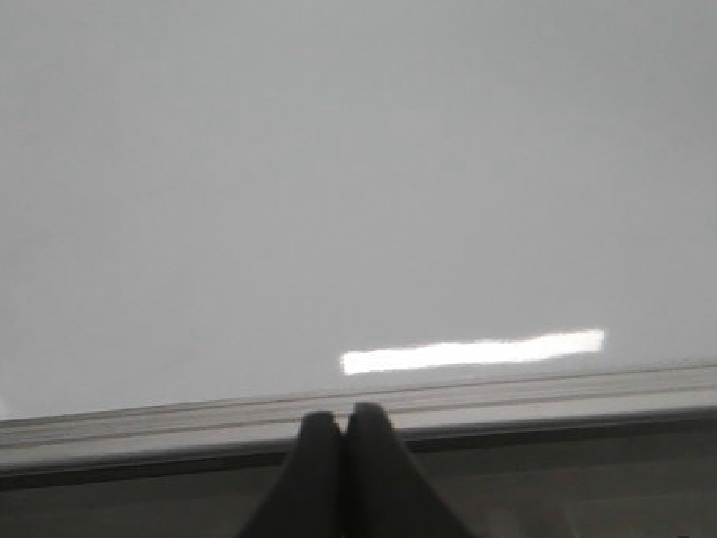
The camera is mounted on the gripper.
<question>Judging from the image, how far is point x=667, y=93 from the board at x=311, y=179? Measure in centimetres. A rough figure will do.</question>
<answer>14 cm</answer>
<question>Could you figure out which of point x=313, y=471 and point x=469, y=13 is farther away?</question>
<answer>point x=469, y=13</answer>
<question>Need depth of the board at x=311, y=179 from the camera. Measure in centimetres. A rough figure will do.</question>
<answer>31 cm</answer>
